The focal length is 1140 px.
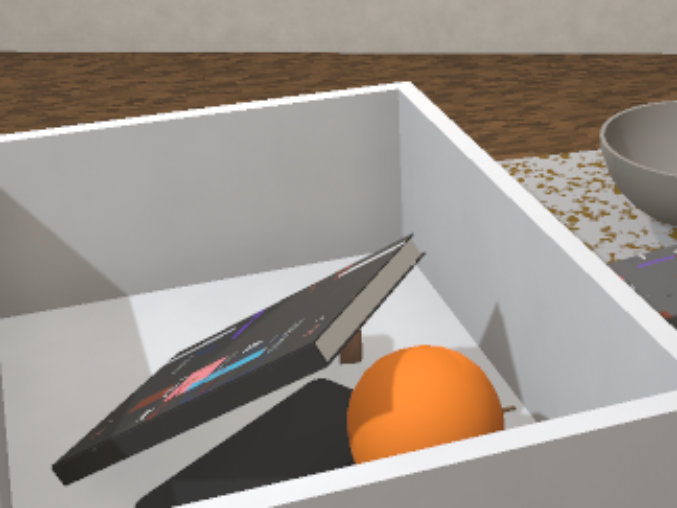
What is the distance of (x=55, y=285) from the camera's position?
2.474ft

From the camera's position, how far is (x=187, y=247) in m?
0.768

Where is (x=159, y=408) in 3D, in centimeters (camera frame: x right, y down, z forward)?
(-8.5, 7.4, 55.1)

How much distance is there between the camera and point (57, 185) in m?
0.726

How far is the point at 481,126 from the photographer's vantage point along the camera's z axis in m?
2.804

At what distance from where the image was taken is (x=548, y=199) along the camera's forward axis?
881 mm

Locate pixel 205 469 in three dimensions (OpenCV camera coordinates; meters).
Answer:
(-0.068, 0.110, 0.585)

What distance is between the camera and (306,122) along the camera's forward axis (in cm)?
75.3

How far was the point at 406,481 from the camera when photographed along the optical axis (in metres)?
0.399

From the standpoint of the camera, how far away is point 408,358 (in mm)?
534
